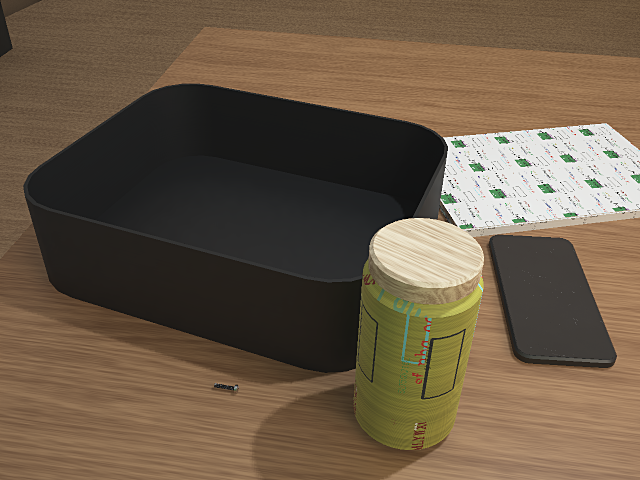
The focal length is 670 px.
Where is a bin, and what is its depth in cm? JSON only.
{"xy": [234, 204], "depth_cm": 63.6}
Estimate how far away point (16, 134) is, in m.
2.22
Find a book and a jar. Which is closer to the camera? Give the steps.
Book: at (540, 179), depth ~ 67.1 cm
Jar: at (415, 330), depth ~ 35.4 cm
Depths: 35.4 < 67.1
Closer to the camera: jar
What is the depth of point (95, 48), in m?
2.86
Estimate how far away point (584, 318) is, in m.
0.51
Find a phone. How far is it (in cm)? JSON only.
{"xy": [549, 303], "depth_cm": 52.2}
